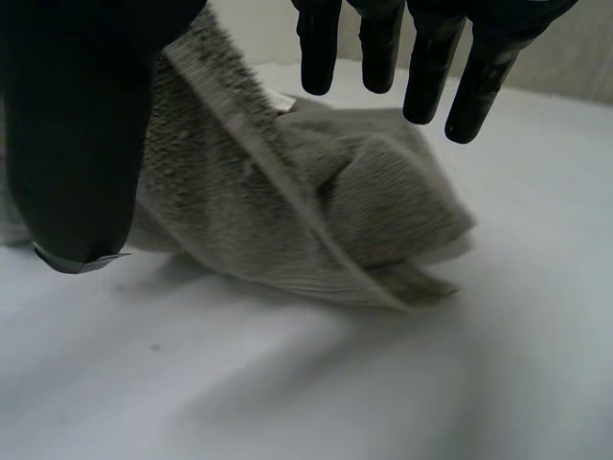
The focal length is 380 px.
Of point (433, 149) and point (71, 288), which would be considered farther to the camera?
point (433, 149)

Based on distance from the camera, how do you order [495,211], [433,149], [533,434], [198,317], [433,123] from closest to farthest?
[533,434] → [198,317] → [495,211] → [433,149] → [433,123]

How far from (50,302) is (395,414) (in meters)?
0.197

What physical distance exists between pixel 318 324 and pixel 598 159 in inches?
14.16

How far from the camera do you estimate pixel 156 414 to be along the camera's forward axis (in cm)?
16.1

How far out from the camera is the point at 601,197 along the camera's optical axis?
0.311 m

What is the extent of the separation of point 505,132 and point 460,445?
39.8 cm

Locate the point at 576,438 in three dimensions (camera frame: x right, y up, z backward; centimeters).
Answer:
(10.9, -8.4, -14.9)

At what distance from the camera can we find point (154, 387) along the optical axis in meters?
0.171

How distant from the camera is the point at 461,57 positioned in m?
0.687

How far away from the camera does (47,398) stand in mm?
170

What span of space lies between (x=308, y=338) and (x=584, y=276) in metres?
0.177

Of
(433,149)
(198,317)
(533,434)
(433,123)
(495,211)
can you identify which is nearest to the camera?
(533,434)

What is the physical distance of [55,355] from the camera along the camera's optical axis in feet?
0.619

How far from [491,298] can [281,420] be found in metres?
0.137

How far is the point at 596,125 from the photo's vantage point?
47.3 centimetres

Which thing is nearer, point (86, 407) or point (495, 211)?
point (86, 407)

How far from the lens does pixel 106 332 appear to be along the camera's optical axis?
0.199m

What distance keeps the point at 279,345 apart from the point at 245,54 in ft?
2.406

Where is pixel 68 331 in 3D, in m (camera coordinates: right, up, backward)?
(-0.125, -0.056, -0.200)

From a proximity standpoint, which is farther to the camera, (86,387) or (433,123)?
(433,123)

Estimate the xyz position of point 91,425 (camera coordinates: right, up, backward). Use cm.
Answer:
(-9.1, -8.5, -16.0)

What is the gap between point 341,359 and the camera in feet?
0.592
